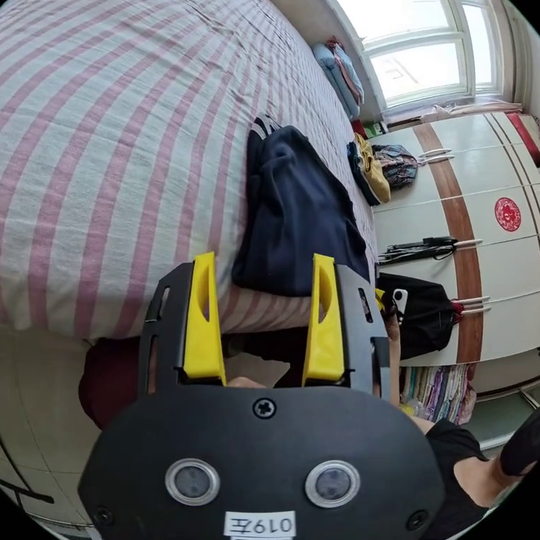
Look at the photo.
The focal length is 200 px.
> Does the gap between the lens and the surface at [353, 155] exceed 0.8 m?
yes
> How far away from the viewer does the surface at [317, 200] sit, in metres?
0.455 m
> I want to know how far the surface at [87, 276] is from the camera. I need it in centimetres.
11.3 cm
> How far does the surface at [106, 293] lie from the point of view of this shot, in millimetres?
129 mm
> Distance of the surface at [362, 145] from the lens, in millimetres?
1060 mm
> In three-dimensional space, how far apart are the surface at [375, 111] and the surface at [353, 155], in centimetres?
197.1 cm
